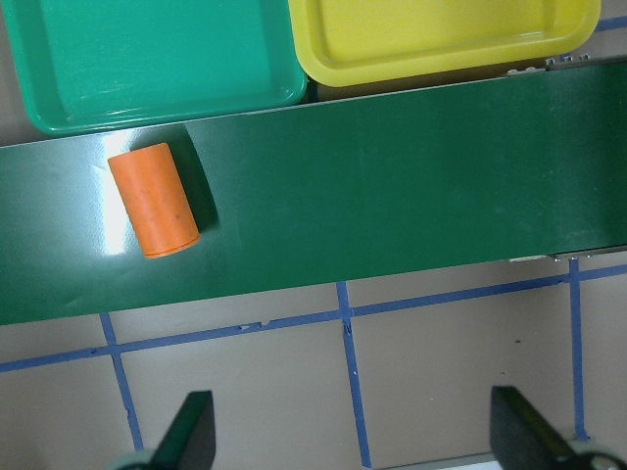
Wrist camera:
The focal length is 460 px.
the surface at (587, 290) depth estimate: 46.9cm.
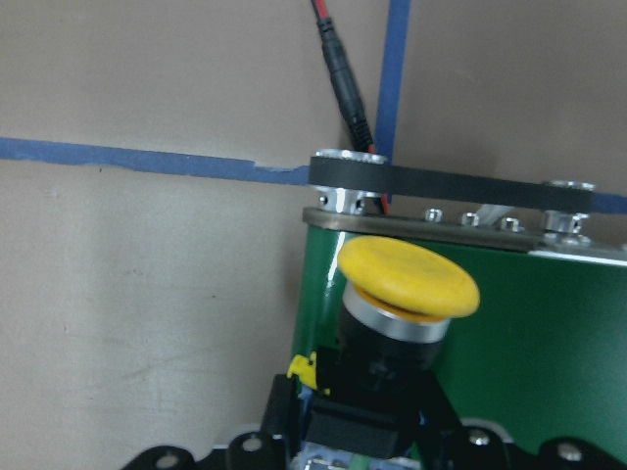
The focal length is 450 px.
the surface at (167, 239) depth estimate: 22.5cm.
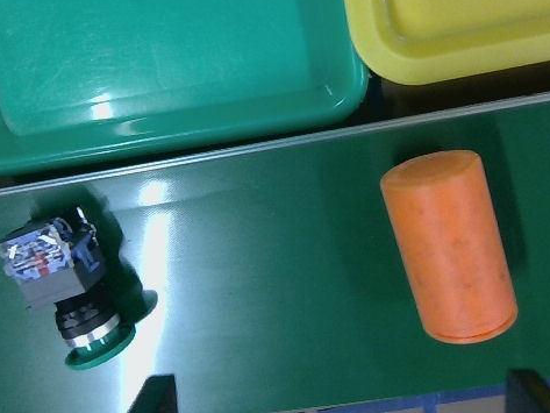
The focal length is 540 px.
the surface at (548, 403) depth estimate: 12.2cm.
